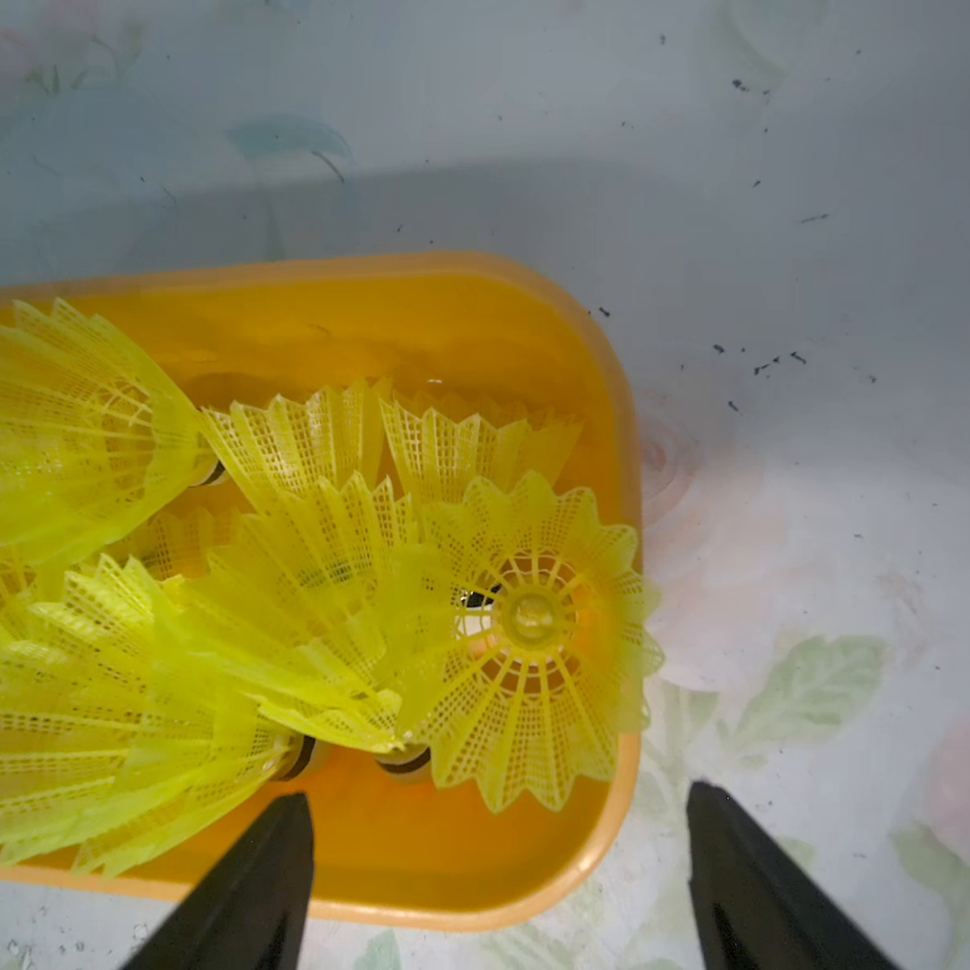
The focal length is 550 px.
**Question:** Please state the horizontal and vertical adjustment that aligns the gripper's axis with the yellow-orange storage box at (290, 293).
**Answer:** left by 0.06 m, up by 0.07 m

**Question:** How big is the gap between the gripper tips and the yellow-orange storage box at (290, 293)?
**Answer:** 0.14 m

